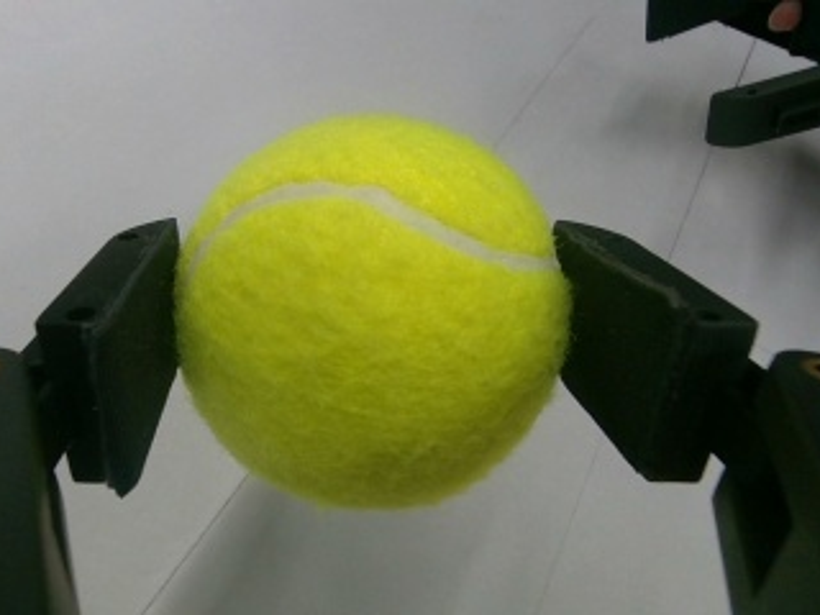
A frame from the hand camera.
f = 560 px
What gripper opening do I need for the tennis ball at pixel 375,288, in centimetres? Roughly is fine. 7 cm.
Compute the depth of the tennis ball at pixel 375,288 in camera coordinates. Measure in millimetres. 79 mm.
